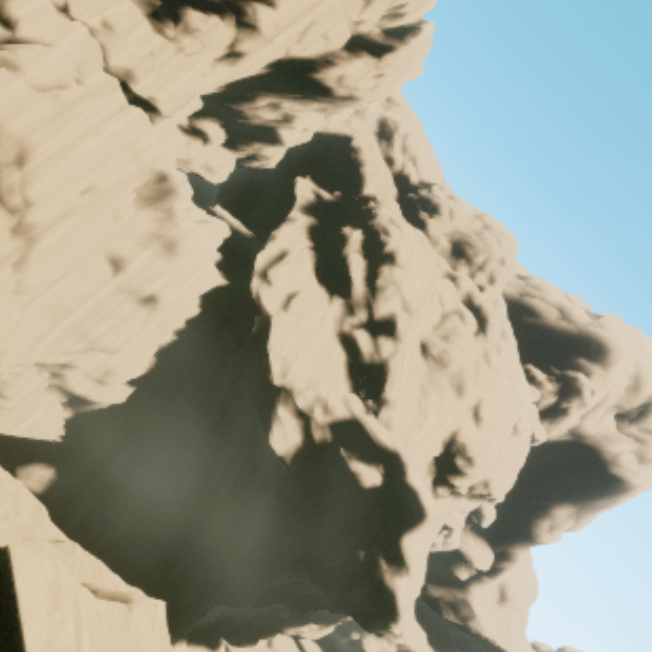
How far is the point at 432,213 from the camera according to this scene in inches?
2368

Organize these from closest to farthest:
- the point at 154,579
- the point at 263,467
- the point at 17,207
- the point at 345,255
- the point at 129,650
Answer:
the point at 129,650 < the point at 17,207 < the point at 154,579 < the point at 263,467 < the point at 345,255

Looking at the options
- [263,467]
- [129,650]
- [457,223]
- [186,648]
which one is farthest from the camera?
[457,223]

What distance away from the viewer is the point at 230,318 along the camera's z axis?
41.3 meters

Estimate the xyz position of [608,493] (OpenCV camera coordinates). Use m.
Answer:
(31.44, 17.67, 78.30)

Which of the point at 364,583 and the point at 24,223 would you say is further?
the point at 364,583

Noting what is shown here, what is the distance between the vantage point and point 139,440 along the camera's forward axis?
3704 centimetres

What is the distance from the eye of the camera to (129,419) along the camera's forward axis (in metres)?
37.4

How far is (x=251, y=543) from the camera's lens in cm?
3878

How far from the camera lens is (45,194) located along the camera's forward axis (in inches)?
1110

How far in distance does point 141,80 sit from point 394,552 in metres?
27.3

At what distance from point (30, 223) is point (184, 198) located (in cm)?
740

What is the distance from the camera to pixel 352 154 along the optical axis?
57301 millimetres

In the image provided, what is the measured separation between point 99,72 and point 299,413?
21068 mm

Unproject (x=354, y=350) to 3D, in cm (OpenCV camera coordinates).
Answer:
(192, 121, 4477)

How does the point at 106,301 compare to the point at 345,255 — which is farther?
the point at 345,255

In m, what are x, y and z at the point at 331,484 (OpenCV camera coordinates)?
(0.38, 8.09, 38.74)

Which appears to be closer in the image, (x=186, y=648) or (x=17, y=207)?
(x=17, y=207)

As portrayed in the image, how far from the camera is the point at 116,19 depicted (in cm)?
3019

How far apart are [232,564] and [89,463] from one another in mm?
9028

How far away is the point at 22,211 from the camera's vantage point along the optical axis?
1107 inches

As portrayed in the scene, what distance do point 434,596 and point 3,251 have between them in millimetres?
70452

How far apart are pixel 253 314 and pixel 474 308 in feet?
64.8
